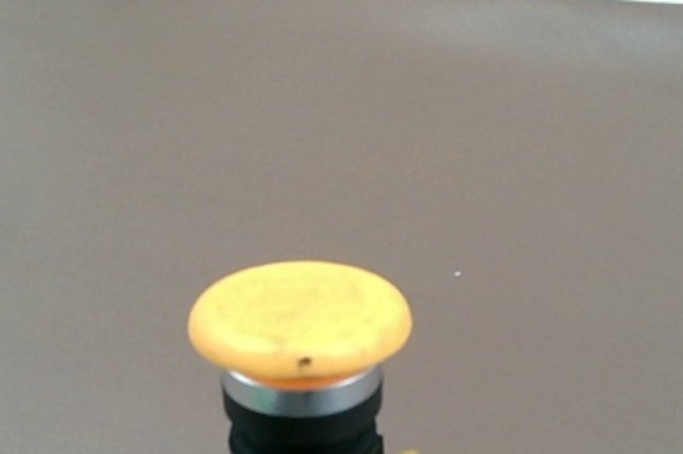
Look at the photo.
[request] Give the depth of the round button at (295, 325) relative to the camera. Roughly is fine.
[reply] 12 centimeters
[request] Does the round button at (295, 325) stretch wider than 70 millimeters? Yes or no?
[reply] no
